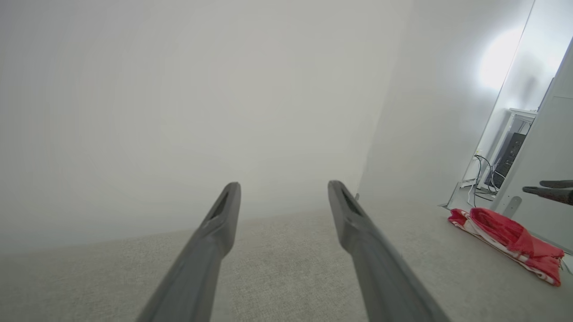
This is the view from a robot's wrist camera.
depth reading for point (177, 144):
39 centimetres
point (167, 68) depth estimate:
33 centimetres
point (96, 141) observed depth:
32 centimetres
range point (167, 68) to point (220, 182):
23 centimetres
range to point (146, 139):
36 centimetres
